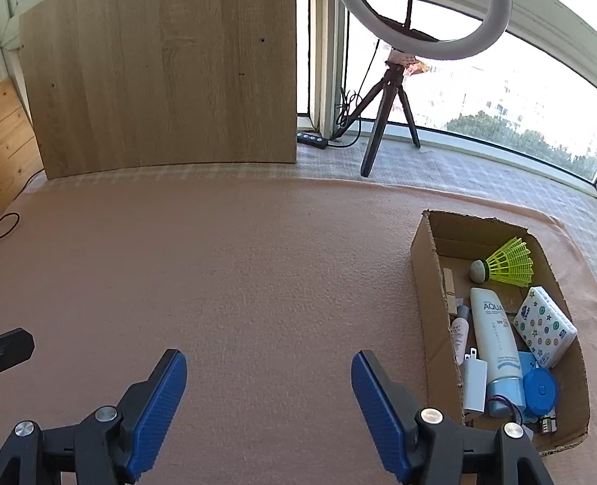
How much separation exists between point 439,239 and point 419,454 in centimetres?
31.4

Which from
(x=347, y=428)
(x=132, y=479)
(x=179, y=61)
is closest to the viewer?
(x=132, y=479)

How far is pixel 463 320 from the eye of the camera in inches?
10.44

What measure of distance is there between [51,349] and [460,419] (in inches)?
15.69

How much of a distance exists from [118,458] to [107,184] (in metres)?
0.535

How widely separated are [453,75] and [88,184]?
0.763 meters

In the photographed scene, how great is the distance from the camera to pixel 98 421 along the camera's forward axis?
5.8 centimetres

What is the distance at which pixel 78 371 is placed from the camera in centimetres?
22.6

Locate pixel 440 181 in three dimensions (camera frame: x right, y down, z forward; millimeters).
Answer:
(252, -113, 489)

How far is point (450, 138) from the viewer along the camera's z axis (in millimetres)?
587

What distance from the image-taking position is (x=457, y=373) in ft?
0.604

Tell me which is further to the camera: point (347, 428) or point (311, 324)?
point (311, 324)

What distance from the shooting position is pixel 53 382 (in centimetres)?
21.1

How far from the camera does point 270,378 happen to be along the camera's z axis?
0.799 feet

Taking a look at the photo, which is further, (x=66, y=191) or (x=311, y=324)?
(x=66, y=191)

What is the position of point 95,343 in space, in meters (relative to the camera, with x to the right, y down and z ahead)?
(-0.211, 0.102, 0.251)

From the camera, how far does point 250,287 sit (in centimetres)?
31.3

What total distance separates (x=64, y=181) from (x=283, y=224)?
48.9 centimetres

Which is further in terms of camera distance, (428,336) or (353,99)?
(353,99)

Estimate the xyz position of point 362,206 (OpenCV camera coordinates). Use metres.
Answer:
(0.089, -0.051, 0.415)

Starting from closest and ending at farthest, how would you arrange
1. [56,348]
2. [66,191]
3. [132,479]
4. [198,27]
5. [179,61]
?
[132,479] → [56,348] → [198,27] → [179,61] → [66,191]

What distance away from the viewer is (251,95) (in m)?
0.429

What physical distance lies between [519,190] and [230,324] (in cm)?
61.7
